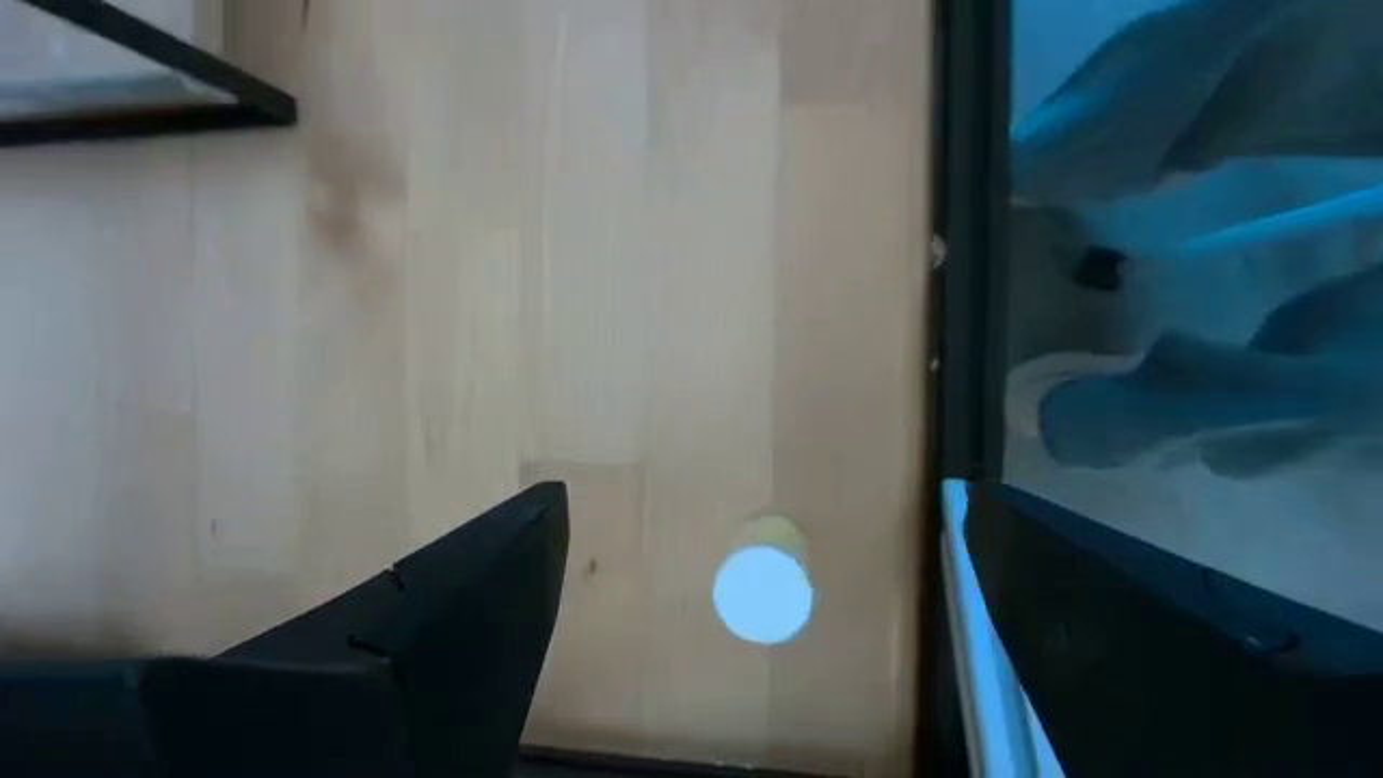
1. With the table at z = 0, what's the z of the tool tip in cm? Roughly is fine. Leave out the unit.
14
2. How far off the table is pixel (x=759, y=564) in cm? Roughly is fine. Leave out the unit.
6
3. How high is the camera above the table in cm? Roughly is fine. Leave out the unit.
25
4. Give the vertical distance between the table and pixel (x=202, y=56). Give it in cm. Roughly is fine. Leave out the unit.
4
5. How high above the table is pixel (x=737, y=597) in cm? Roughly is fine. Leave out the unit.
6
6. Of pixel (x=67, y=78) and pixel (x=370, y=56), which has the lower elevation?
pixel (x=370, y=56)
